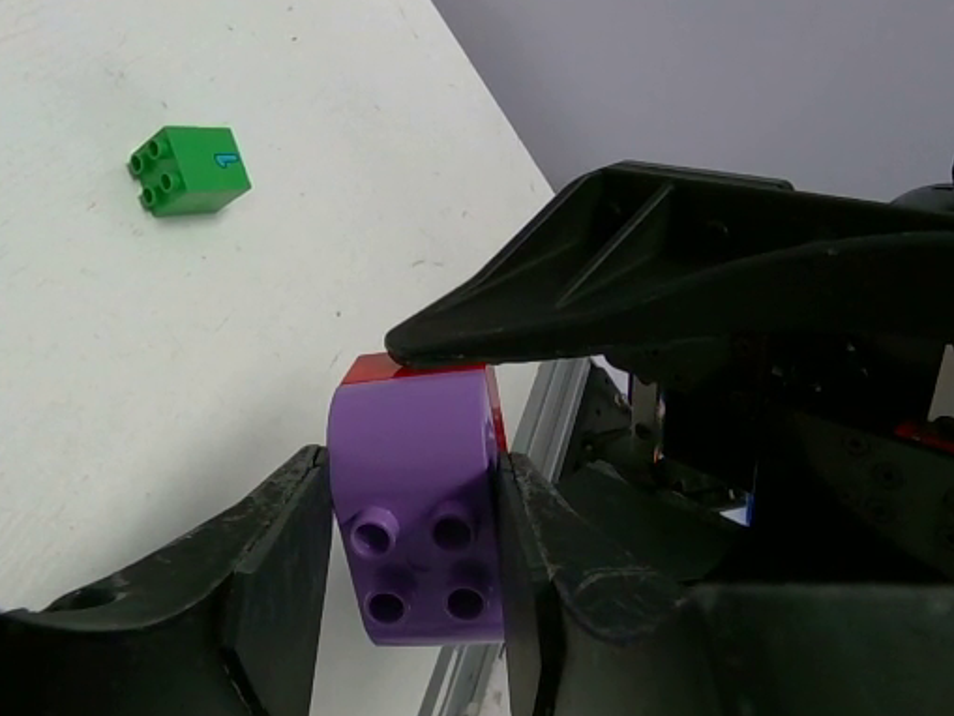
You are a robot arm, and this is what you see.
Q1. If you cut out the green cube at pixel (190,171) and the purple brick at pixel (411,437) and pasted them in a row reversing their left-to-right order, which would be leftmost, the green cube at pixel (190,171) or the purple brick at pixel (411,437)?
A1. the purple brick

Q2. Seen from the reverse side of a transparent slide of this photo, which side of the purple brick at pixel (411,437) is the green cube at pixel (190,171) on: right or left?
A2. right

